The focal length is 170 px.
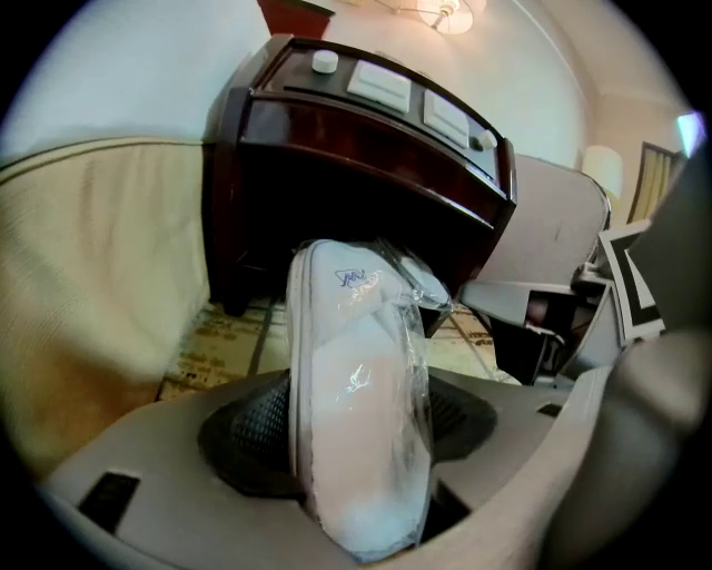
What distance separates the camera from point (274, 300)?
14.92 inches

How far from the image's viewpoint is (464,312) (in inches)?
23.82

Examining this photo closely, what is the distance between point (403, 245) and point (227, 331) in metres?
0.431

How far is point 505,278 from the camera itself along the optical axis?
0.491 m

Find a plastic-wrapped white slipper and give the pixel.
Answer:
[361, 411]

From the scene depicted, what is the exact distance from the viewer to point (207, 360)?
21.8 centimetres

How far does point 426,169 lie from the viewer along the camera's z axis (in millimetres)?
207

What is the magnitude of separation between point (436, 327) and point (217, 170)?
54.1cm

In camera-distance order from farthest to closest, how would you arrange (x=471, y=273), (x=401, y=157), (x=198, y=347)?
(x=471, y=273) → (x=198, y=347) → (x=401, y=157)

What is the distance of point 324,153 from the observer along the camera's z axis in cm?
18.4

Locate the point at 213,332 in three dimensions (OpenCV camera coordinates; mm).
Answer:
(-261, 96, 263)

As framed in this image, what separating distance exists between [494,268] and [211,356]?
89.3cm

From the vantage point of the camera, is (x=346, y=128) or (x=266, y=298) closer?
(x=346, y=128)

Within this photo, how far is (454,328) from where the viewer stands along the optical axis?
0.489m

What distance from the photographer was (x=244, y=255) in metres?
0.278

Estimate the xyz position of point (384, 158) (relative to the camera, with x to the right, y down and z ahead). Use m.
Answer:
(0.047, -0.168, 0.196)

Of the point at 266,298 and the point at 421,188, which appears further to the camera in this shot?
the point at 266,298

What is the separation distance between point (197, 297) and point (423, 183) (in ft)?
1.391
